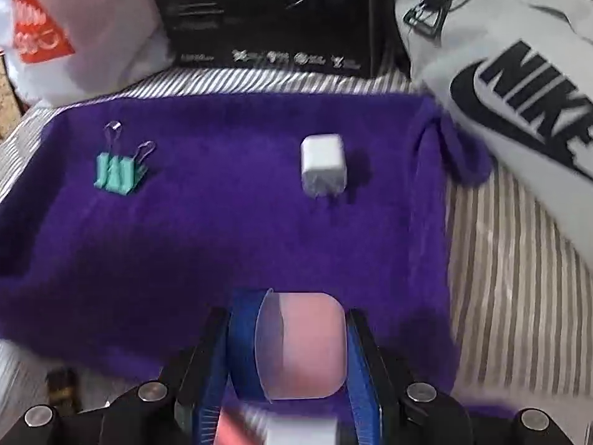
<question>If the image is cropped to the columns between its right edge and the binder clip's center, is the charger plug's center inside the crop?</question>
<answer>yes</answer>
<question>If you average the pixel positions of the charger plug and the binder clip, is the result to the left or right of the charger plug?</question>
<answer>left</answer>
